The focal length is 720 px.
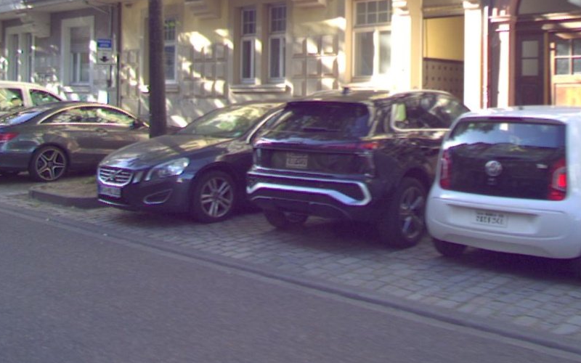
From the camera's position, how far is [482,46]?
1288cm

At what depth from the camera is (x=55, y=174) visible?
13.2m

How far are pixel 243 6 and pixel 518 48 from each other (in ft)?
25.1

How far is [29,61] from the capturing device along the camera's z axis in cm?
2649

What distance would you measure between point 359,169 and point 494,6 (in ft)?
22.7

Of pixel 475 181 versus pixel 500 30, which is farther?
pixel 500 30

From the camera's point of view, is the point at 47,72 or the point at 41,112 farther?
the point at 47,72

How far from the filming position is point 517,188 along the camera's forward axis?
6.05 m

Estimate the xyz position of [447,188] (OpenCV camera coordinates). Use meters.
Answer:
(1.44, 0.06, 6.65)

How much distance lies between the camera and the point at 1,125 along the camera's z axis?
1277cm

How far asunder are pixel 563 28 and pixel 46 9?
17293mm

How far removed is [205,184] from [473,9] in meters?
6.76

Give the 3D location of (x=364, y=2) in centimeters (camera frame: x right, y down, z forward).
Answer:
(163, -379, 1544)

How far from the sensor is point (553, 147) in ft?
19.8

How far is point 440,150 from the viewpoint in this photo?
6738 millimetres

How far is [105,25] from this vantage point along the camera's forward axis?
871 inches

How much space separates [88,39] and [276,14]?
8.54 meters

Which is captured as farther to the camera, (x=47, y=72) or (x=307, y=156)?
(x=47, y=72)

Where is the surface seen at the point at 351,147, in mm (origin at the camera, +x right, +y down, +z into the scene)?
(615, -332, 7159)

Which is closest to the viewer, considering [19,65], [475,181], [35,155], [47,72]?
[475,181]

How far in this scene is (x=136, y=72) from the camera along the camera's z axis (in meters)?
21.0

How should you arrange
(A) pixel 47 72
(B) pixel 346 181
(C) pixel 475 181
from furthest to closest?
(A) pixel 47 72 → (B) pixel 346 181 → (C) pixel 475 181

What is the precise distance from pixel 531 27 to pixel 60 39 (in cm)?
1674
